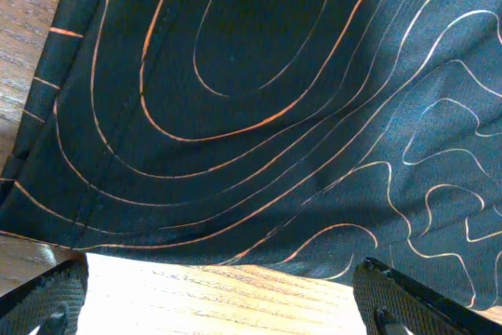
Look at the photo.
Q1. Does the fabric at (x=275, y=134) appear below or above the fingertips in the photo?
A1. above

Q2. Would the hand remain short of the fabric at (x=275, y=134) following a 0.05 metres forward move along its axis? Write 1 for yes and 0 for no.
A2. 0

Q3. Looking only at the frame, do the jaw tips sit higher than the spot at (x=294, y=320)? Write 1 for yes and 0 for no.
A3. 1

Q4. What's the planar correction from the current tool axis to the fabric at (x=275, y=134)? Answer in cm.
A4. right by 2.0, up by 3.6

